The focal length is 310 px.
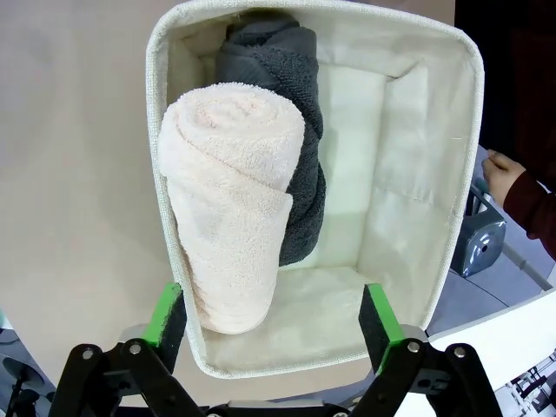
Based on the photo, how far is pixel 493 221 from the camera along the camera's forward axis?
3.553 ft

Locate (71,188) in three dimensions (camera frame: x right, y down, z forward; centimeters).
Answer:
(-20.7, -2.5, 26.9)

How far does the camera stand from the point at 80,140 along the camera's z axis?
25.0 cm

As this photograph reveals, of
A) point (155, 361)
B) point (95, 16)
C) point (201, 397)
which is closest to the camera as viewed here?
point (155, 361)

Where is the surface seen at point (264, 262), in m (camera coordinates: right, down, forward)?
(-0.008, 0.029, 0.185)

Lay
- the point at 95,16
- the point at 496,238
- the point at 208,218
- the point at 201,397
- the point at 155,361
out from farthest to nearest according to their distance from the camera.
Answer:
the point at 496,238
the point at 201,397
the point at 95,16
the point at 208,218
the point at 155,361

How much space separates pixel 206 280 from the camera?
0.635ft

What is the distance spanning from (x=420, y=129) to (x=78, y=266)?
1.269ft

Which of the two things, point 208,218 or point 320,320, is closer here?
point 208,218

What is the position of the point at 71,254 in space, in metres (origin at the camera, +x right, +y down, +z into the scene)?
(-0.232, 0.046, 0.300)

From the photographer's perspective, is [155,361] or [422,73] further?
[422,73]

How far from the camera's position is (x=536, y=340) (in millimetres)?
732

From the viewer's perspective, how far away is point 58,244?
0.956ft

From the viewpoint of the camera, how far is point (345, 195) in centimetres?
33.0

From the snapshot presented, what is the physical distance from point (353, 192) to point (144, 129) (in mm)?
218

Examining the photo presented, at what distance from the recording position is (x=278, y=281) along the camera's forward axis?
34.7cm

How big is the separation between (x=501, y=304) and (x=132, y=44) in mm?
1903

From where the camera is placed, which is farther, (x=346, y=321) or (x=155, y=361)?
(x=346, y=321)

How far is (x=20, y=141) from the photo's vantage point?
234 millimetres

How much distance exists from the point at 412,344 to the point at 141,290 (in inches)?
12.67

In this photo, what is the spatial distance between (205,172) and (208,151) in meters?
0.01

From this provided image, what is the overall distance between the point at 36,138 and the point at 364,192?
347 millimetres

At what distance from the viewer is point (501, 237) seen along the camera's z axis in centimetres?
111.8
